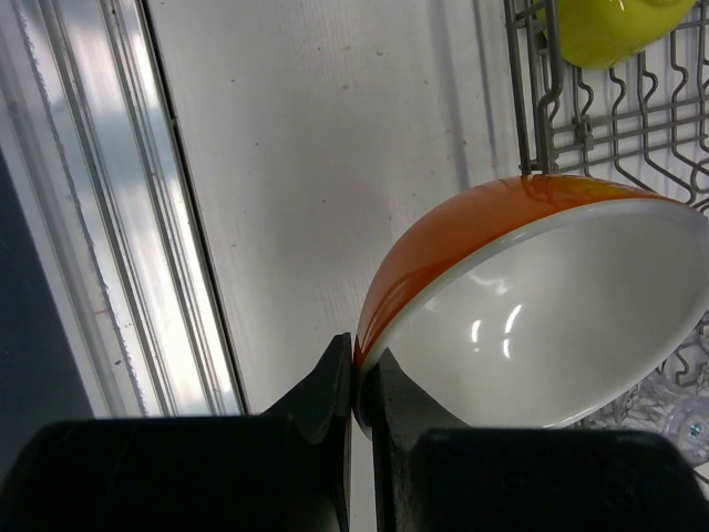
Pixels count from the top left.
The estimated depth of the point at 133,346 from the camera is 278 mm.
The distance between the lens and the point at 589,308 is 162 mm.
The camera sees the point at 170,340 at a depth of 283 mm.
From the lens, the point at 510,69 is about 308 mm away.
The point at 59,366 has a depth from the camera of 270 mm.
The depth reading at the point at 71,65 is 239 mm.
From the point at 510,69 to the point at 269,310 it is 241 mm.
